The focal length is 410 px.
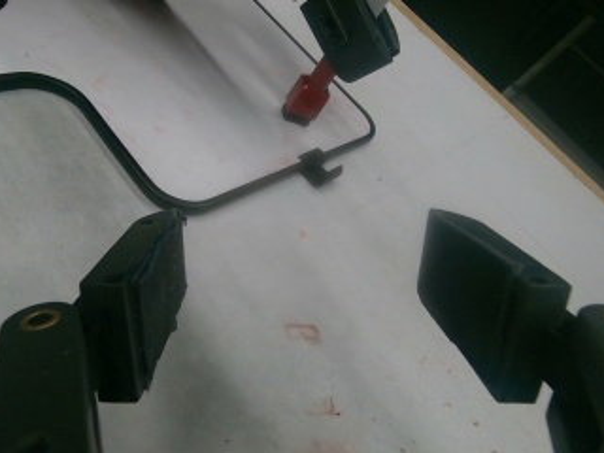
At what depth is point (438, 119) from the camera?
32.1 centimetres

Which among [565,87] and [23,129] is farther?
[565,87]

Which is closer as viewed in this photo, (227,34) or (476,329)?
(476,329)

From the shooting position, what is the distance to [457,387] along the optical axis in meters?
0.176

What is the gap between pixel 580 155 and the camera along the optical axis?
1.453 m

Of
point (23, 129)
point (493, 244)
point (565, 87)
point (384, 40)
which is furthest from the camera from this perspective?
point (565, 87)

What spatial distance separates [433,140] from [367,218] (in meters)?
0.118

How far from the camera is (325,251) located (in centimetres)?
18.3

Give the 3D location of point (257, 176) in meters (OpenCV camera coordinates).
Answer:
(-0.020, -0.023, 0.185)

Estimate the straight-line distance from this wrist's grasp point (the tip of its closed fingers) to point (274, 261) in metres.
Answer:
0.055

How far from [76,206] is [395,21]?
14.46 inches

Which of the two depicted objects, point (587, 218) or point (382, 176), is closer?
point (382, 176)

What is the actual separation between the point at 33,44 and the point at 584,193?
0.415 m

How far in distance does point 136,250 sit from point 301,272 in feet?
0.328

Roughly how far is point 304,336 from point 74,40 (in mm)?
163

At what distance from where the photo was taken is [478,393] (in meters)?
0.180

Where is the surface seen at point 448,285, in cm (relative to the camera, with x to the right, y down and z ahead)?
(3.3, 1.3, 9.4)

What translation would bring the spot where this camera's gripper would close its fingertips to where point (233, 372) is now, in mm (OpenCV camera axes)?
(-23, 41, 19)

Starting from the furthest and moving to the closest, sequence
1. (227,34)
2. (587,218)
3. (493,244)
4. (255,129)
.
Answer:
(587,218) → (227,34) → (255,129) → (493,244)

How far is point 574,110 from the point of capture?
4.615 ft

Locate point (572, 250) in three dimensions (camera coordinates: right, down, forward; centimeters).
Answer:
(19.0, 1.7, 30.2)

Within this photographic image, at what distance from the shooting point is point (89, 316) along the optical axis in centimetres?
6.4

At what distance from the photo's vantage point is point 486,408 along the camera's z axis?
0.177 metres

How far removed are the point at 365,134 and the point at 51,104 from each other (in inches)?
6.57

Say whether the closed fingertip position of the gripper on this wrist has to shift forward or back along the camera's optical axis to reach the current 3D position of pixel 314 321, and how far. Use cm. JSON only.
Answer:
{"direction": "forward", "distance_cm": 4.6}

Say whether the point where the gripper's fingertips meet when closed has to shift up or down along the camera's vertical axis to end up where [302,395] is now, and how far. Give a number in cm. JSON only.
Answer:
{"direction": "down", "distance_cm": 5.1}

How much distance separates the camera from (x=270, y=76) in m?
0.236
